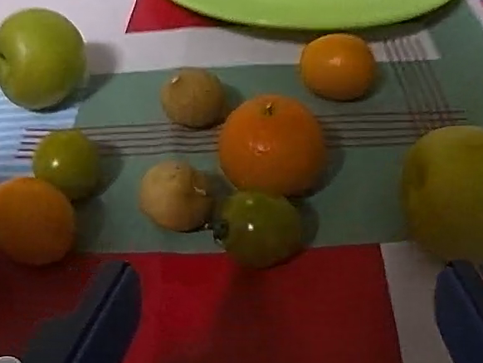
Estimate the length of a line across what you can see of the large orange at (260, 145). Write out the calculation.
Physical size: about 4.0 cm
Opposite edges: (218, 145), (324, 145)
Apparent size = 324 - 218 = 106 px
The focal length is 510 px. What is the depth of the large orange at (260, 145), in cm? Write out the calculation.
Distance = focal length * physical size / apparent size = 510 * 4.0 / 106 = 19.2 cm
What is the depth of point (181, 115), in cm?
21.8
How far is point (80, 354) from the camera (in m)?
0.077
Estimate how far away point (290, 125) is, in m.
0.186
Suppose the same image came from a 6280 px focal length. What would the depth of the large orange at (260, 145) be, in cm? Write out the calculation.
Distance = focal length * physical size / apparent size = 6280 * 4.0 / 106 = 237.0 cm
